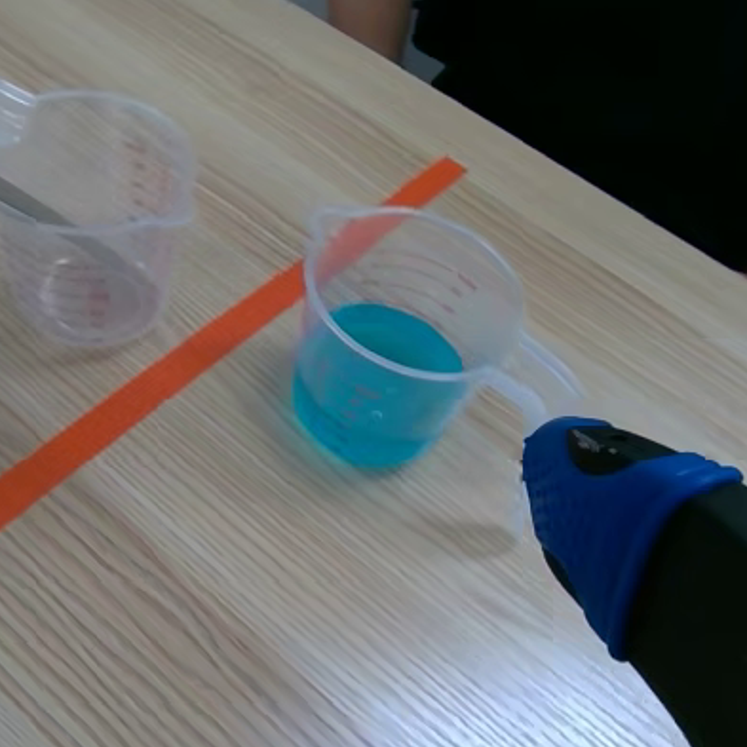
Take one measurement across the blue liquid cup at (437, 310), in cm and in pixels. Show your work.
Real size ≈ 9.8 cm
Edges: (437, 217), (437, 440)
Apparent size = 440 - 217 = 223 px
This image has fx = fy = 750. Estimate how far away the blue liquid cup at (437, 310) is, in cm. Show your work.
Depth = focal length * real size / apparent size = 750 * 9.8 / 223 = 33.0 cm
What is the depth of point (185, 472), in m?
0.33
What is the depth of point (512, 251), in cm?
45.8
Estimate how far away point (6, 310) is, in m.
0.36
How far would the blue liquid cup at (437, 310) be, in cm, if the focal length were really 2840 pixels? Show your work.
Depth = focal length * real size / apparent size = 2840 * 9.8 / 223 = 124.8 cm
